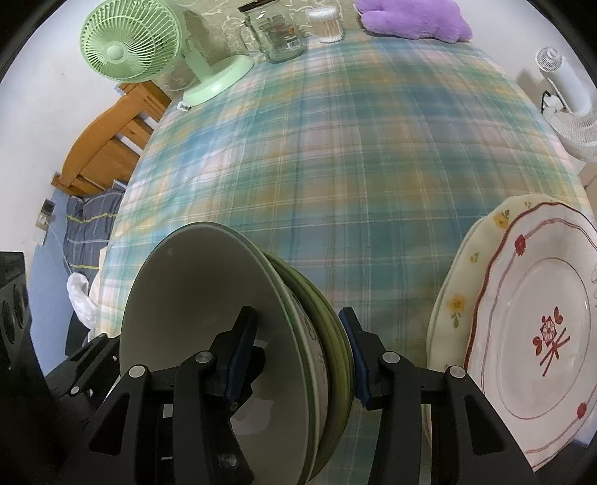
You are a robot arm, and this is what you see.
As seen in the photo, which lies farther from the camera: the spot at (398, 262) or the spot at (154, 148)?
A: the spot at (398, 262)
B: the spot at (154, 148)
B: the spot at (154, 148)
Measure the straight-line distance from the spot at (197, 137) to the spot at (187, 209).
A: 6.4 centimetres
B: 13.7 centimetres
B: 13.7 centimetres
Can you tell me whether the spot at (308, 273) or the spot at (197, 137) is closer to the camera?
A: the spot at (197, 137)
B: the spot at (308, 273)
B: the spot at (308, 273)
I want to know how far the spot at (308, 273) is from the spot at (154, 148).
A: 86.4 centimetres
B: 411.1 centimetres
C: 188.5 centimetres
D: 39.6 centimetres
D: 39.6 centimetres
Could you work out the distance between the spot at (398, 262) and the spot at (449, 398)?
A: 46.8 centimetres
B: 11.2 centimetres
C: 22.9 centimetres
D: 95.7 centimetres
B: 11.2 centimetres
